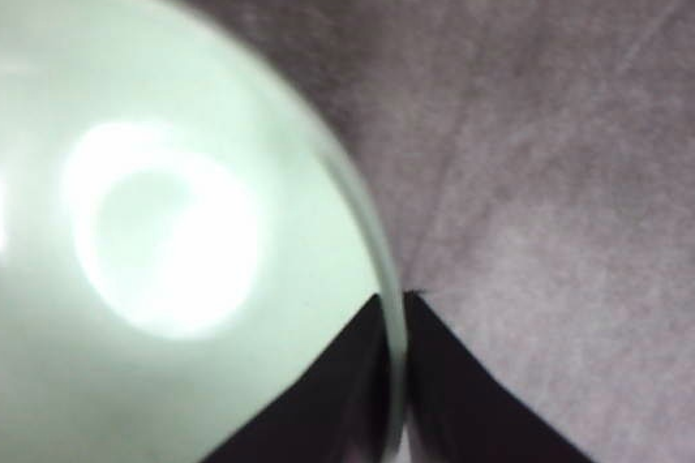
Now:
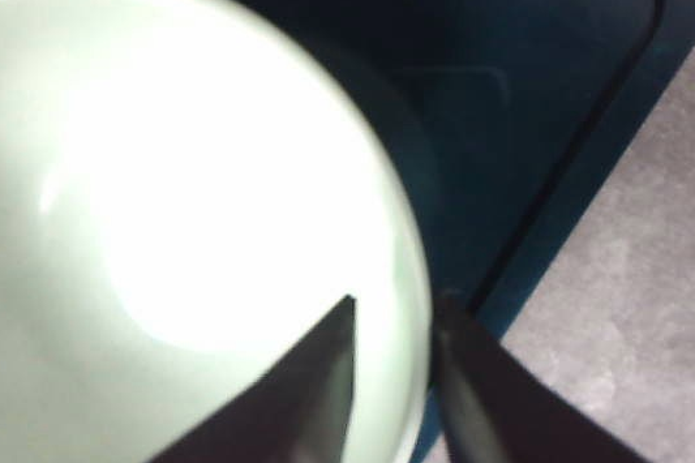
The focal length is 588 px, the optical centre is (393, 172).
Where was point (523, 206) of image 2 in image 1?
out of view
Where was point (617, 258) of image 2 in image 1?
out of view
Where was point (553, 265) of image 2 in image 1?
out of view
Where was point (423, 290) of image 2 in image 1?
moved
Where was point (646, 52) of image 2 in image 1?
out of view
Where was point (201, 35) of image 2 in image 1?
out of view
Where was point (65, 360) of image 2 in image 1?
out of view
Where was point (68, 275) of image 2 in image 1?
out of view
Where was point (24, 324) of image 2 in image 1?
out of view
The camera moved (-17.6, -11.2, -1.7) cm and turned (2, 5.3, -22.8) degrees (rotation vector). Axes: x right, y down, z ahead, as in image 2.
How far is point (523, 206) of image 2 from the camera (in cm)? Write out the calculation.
In image 1: out of view, so can't triangulate
Estimated depth ≈ 15.9 cm
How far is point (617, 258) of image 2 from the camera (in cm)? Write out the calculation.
In image 1: out of view, so can't triangulate
Estimated depth ≈ 16.3 cm
